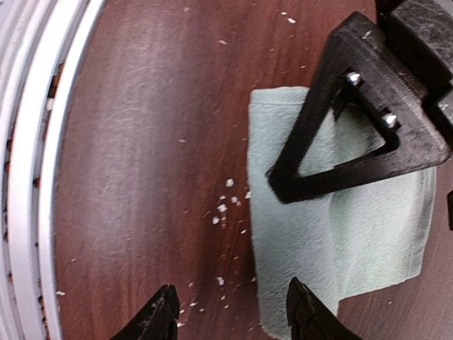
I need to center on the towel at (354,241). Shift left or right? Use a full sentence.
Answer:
To reach the towel at (354,241), the hand has to go right.
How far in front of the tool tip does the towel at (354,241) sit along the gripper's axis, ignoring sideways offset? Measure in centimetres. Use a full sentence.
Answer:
For the fingertips to be even with the towel at (354,241), the arm must advance 4.6cm.
